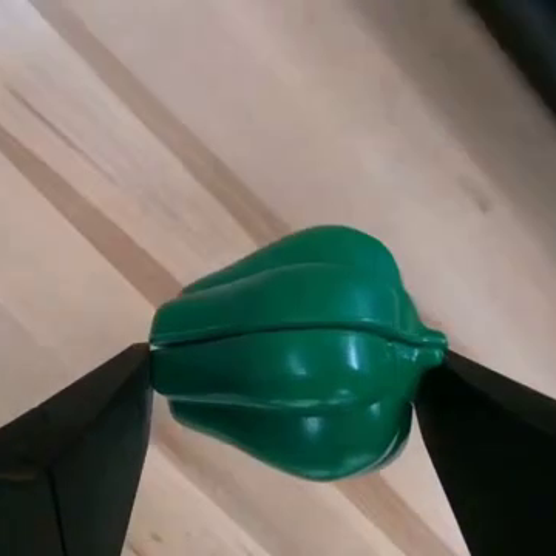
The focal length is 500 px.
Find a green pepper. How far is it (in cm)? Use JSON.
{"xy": [295, 346], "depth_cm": 8.6}
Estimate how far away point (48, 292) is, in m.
0.185
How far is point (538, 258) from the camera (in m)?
0.168
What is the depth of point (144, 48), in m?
0.158
